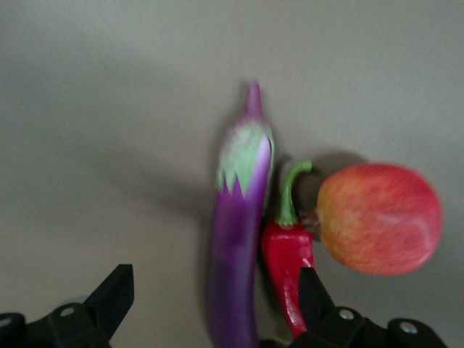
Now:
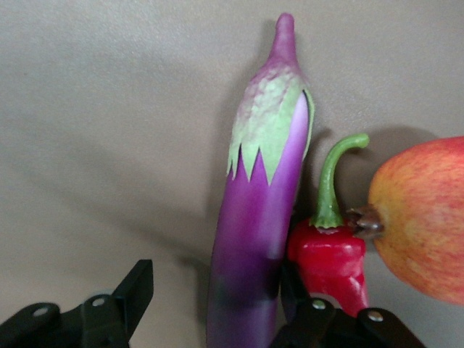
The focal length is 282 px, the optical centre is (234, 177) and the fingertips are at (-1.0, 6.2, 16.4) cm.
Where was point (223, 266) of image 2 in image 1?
[214, 251]
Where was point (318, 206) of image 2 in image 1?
[281, 211]
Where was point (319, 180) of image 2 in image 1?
[282, 191]
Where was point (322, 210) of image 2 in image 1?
[283, 213]
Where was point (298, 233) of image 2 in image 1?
[267, 229]
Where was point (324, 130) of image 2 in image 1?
[286, 156]
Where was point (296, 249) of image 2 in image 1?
[266, 240]
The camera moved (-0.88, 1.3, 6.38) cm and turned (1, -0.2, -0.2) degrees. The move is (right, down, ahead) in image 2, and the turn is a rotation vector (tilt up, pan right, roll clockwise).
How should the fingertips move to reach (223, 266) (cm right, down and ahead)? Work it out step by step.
In image 1: (214, 251)
Lens distortion: small, but there's too little parallax to triangulate reliably
Depth: about 13.6 cm
Right of the camera = (x - centre x) * depth / focal length = (223 - 234) * 13.6 / 282 = -0.5 cm
Down from the camera = (y - centre y) * depth / focal length = (266 - 177) * 13.6 / 282 = 4.3 cm
From the fingertips = (right, down, depth) - fingertips = (-0.5, 4.3, 13.6) - (-1.0, 6.2, 16.4) = (0.5, -1.9, -2.8) cm
Would the fingertips close on that exact spot? no
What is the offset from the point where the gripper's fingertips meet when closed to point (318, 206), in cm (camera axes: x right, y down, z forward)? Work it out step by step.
In image 1: (281, 211)
Lens distortion: small
Without the rotation = (281, 211) rotated by (-1, 0.2, 0.2) degrees = (282, 216)
Parallax in x = 282 - 318 = -36 px
Pixels from centre = 282 - 234 = 48 px
Depth = (focal length * move right - pixels from centre * move ahead) / parallax = (282 * (-0.88) - 48 * 6.38) / (-36) = (-248.16 - 306.24) / (-36) = -554.4 / (-36) = 15.4 cm
Right of the camera = (x - centre x) * depth / focal length = (318 - 234) * 15.4 / 282 = 4.6 cm
Down from the camera = (y - centre y) * depth / focal length = (206 - 177) * 15.4 / 282 = 1.6 cm
From the fingertips = (right, down, depth) - fingertips = (4.6, 1.6, 15.4) - (-1.0, 6.2, 16.4) = (5.6, -4.6, -1.0) cm
Would the fingertips close on that exact spot? no
